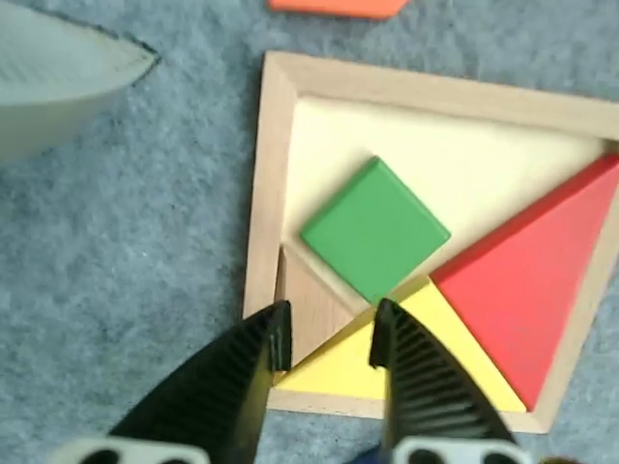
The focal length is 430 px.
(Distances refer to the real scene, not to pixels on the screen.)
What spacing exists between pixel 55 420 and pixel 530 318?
178 millimetres

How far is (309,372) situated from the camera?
0.15 m

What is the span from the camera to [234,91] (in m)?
0.13

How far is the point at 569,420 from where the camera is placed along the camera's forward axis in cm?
17.7

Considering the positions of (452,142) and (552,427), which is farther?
(552,427)

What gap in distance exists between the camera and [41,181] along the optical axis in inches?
5.45

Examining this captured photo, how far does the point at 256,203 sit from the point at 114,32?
0.208 feet

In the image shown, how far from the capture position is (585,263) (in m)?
0.14

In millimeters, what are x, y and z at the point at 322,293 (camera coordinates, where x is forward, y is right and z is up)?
(150, 1, -21)

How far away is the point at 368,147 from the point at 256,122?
0.04 m

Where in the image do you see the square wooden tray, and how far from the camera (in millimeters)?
(272, 193), 134 millimeters

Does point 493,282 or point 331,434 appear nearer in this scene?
point 493,282

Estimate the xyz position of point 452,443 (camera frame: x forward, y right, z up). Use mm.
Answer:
(75, 23, -36)

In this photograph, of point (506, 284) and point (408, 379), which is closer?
point (408, 379)

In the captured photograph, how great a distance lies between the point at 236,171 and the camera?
0.461 ft

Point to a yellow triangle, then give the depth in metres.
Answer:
[329, 371], 0.155 metres

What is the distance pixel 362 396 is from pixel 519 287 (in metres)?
0.07

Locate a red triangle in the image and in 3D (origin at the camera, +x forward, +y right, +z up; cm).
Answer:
[527, 291], at (14.6, 6.9, -2.0)

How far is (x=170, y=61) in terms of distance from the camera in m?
0.13

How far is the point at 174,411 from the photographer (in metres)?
0.08
